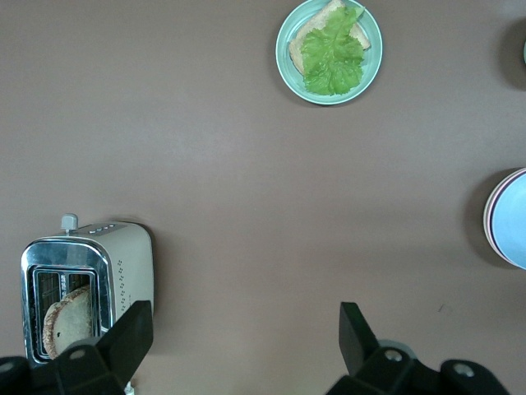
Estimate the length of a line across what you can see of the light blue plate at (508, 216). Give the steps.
True size ≈ 14.1 cm
Edges: (508, 184), (508, 260)
Apparent size = 260 − 184 = 76 px
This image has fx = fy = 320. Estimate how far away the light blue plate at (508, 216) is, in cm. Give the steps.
Depth = focal length × true size ÷ apparent size = 320 × 14.1 ÷ 76 = 59.4 cm
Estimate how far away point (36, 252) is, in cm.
51.4
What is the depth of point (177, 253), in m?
0.663
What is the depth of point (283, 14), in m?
0.607
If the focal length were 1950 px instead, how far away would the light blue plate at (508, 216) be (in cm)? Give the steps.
Depth = focal length × true size ÷ apparent size = 1950 × 14.1 ÷ 76 = 361.8 cm
